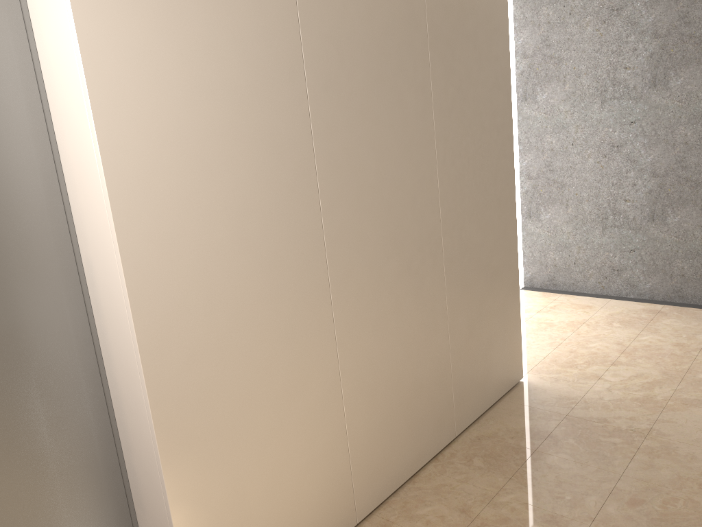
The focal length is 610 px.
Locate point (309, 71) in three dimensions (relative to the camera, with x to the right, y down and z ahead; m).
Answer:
(-0.15, -0.67, 2.13)

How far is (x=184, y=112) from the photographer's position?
1.76 metres

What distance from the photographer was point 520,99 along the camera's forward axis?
16.8 ft

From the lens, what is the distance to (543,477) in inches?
107

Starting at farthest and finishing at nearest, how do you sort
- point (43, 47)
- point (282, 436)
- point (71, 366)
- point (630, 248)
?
1. point (630, 248)
2. point (282, 436)
3. point (71, 366)
4. point (43, 47)

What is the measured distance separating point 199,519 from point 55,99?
1.31 meters

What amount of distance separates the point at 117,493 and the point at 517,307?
95.4 inches

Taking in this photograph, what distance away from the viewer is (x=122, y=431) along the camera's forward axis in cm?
189

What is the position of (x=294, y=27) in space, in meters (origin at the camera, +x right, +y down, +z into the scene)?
(-0.19, -0.80, 2.06)

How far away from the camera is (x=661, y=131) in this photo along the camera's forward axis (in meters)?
4.51

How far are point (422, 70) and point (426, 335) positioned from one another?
1.19 m

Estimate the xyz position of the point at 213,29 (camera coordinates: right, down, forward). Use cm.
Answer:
(-41, -70, 181)

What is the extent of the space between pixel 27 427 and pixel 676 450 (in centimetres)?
270

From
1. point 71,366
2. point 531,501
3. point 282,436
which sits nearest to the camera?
point 71,366

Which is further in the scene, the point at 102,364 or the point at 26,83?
the point at 102,364

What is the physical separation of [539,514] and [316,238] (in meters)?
1.46

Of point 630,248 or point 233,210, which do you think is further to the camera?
point 630,248

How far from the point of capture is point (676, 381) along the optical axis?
3.47 meters

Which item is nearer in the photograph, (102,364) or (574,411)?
(102,364)

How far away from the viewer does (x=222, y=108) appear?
1.86 meters

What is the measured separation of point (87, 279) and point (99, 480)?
0.62m

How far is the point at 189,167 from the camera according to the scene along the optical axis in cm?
178

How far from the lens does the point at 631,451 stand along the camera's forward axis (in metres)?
2.85
